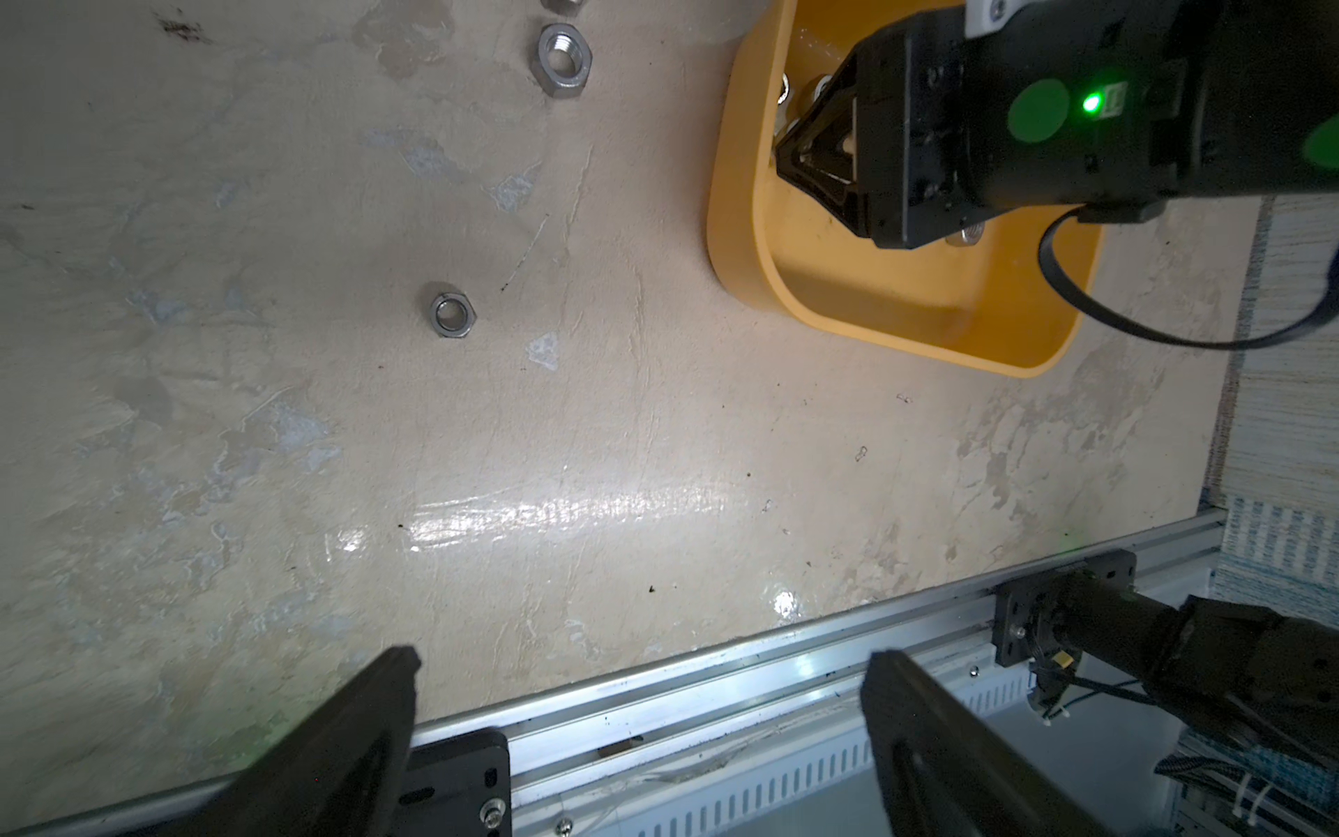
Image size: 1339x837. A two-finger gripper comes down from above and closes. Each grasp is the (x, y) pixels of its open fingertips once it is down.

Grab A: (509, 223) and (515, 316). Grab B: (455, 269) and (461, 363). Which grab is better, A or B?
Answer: B

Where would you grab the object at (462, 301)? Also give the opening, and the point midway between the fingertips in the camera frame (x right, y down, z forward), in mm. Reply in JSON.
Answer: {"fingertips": [[413, 347], [493, 290]], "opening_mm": 42, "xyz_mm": [-88, -38, 212]}

